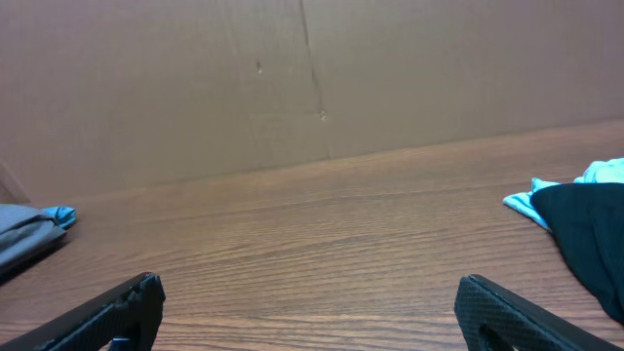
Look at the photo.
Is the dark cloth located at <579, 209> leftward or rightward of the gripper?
I'm going with right.
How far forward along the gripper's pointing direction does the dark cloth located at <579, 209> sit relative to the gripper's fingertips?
About 211 mm.
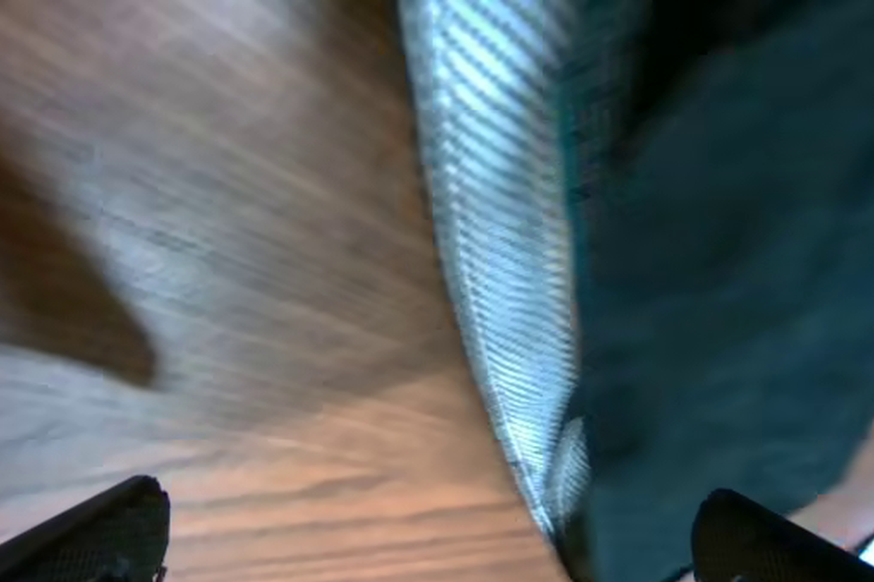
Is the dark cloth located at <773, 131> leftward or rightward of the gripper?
I'm going with right.
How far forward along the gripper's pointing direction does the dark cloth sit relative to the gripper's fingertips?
About 52 mm.
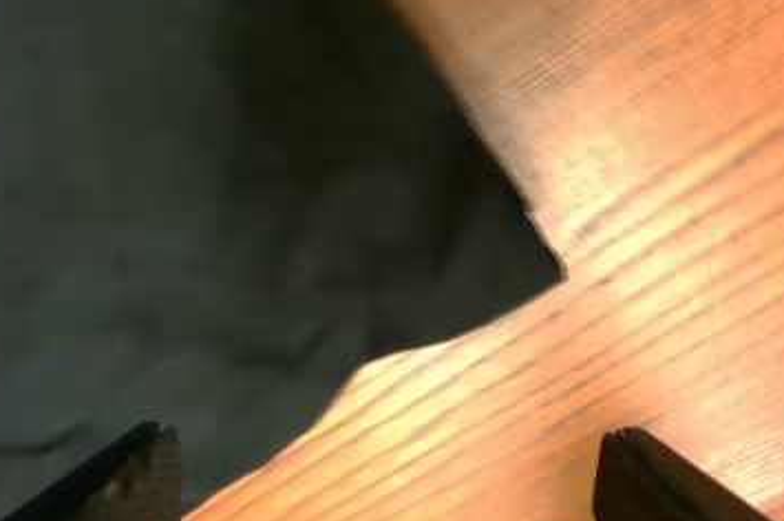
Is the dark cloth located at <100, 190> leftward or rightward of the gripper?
I'm going with left.
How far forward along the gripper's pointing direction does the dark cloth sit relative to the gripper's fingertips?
About 100 mm.
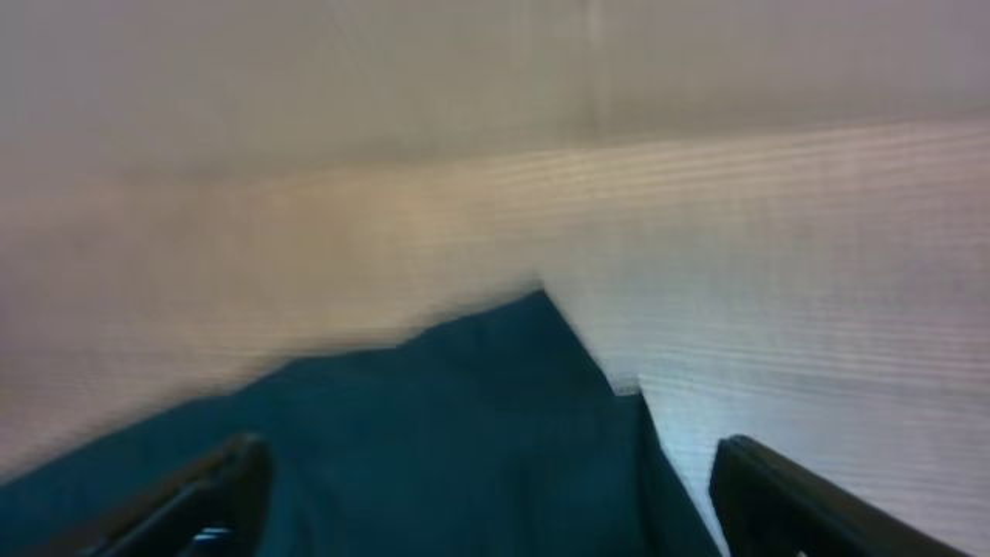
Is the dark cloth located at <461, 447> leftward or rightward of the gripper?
I'm going with left.
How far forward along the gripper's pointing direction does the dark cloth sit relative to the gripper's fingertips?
About 138 mm.
